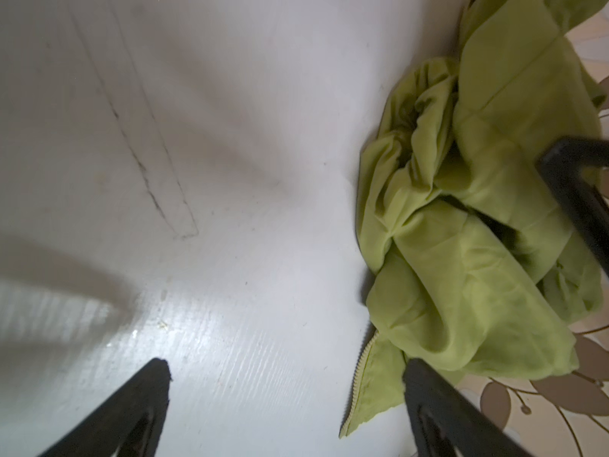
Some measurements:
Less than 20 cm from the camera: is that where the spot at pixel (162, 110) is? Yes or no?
yes
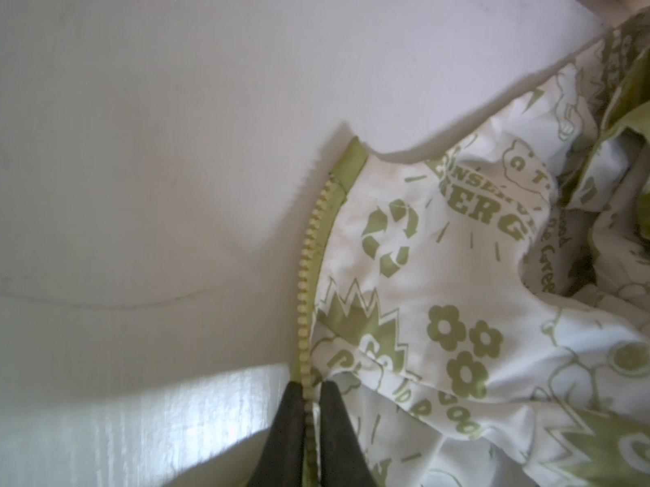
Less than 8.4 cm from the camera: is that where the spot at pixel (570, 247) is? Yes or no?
no
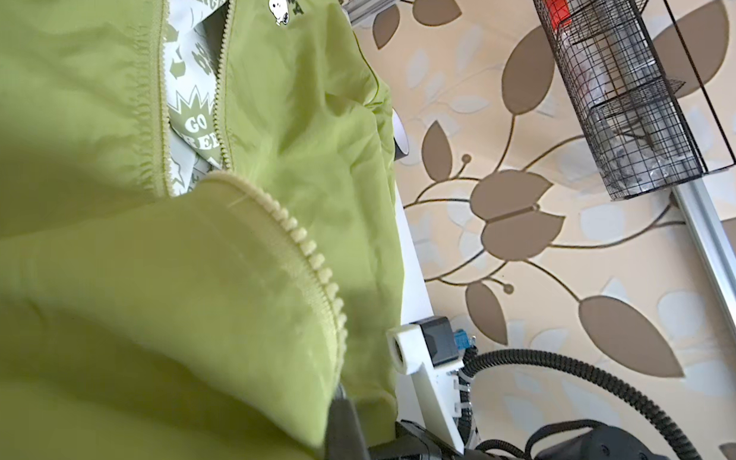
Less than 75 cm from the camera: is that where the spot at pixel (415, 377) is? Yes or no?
yes
